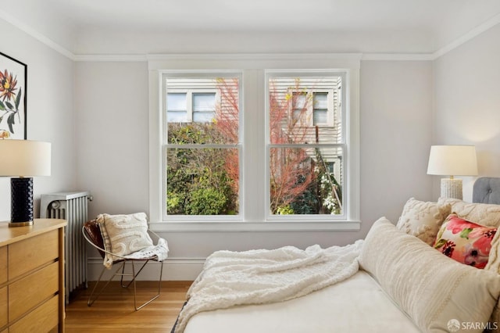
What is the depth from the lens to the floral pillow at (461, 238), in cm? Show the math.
Edges: (438, 231), (490, 249)
Physical size across the view ~ 27.8 cm
Size in pixels = sqrt((490 - 438)**2 + (249 - 231)**2) = 55 px
Focal length ~ 320 px
Depth = focal length * physical size / size in pixels = 320 * 27.8 / 55 = 161.7 cm
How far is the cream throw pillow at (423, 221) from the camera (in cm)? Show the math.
Edges: (448, 203), (427, 244)
Physical size across the view ~ 28.9 cm
Size in pixels = sqrt((448 - 427)**2 + (244 - 203)**2) = 46 px
Depth = focal length * physical size / size in pixels = 320 * 28.9 / 46 = 201.0 cm
